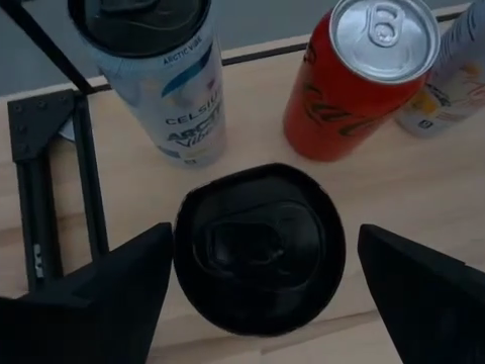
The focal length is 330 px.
Determine the displacement, expressed in the gripper frame, that brings the fingertips to the white-and-blue canned beverage seen at (x=151, y=36). No need to be exact. Reply in plain English.
Answer:
The TCP reaches the white-and-blue canned beverage seen at (x=151, y=36) after a tool-frame translation of 4 cm to the left, 7 cm up and 3 cm forward.
Using the camera on the wrist, should the hand be nudged up or down to point right at the red Coca-Cola can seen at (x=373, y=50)? Reply in plain English.
Answer:
To point right at the red Coca-Cola can, the image-frame shift for the gripper is up.
Is the red Coca-Cola can found on the right side of the jaws from the camera's view?
Answer:
yes
